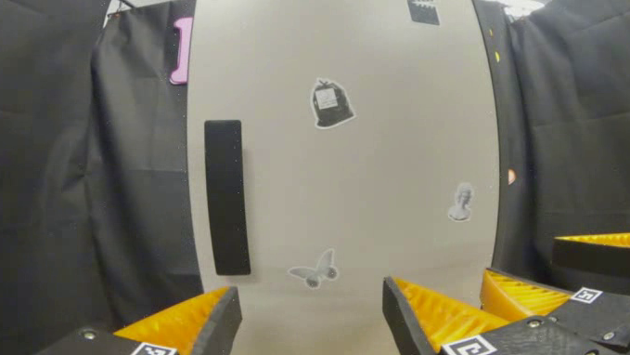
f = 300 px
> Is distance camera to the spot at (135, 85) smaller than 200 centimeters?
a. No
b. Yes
b. Yes
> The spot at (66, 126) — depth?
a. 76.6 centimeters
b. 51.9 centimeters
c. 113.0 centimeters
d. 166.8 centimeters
a. 76.6 centimeters
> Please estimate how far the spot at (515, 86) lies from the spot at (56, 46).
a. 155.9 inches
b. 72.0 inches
b. 72.0 inches
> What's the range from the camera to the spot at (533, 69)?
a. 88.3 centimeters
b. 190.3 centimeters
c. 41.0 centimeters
a. 88.3 centimeters
